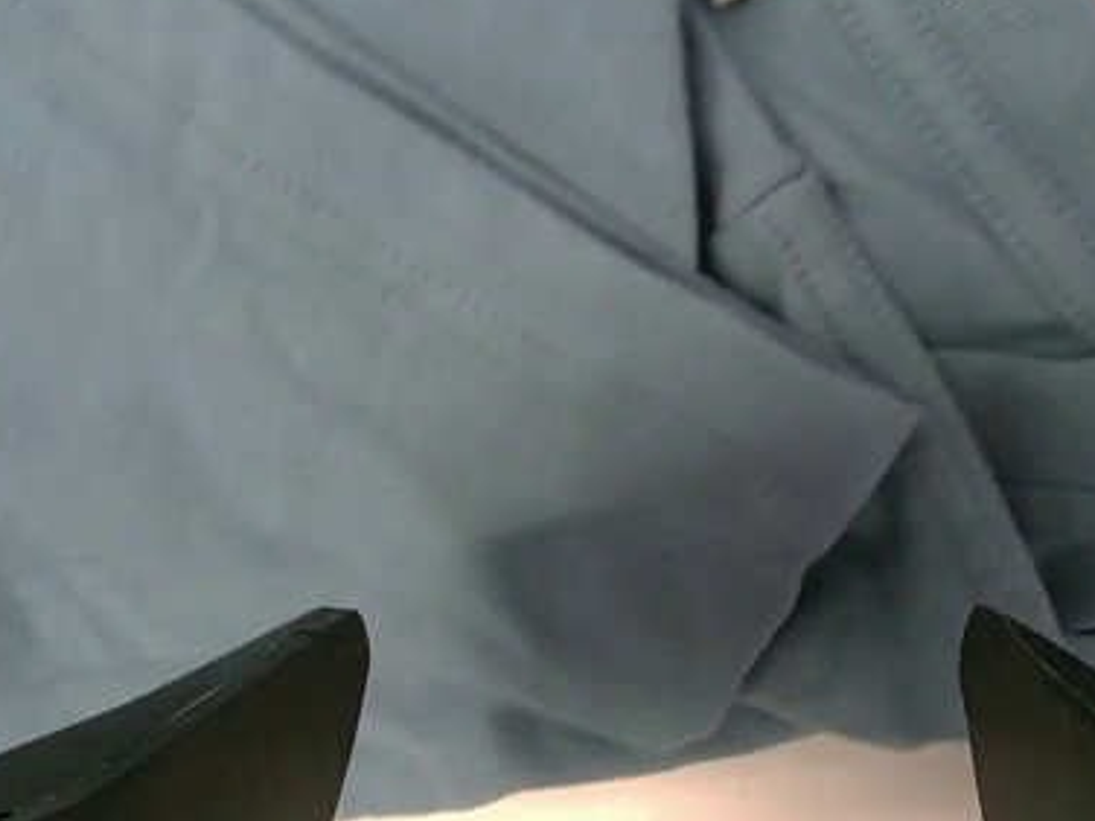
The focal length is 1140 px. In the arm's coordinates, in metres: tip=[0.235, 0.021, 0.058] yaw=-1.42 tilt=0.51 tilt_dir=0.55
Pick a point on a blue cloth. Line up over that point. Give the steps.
Blue cloth: at (295, 205)
Going straight down, the gripper lands at: (703, 555)
Gap right in the image ≈ -0.064 m
Gap up in the image ≈ 0.048 m
Image right, in the arm's axes = (cos(yaw), sin(yaw)) = (cos(-1.42), sin(-1.42)) = (0.150, -0.989)
Image up, in the arm's axes = (-sin(yaw), cos(yaw)) = (0.989, 0.150)
Move = gap right × image right + gap up × image up = -0.064 × (0.150, -0.989) + 0.048 × (0.989, 0.150) = (0.038, 0.070) m
New position = tip + move = (0.235, 0.021) + (0.038, 0.070) = (0.273, 0.091) m
Length of the move = √(0.038² + 0.070²) = 0.080 m
Already lined up (within 0.02 m)? 0.080 ≥ 0.02, so no
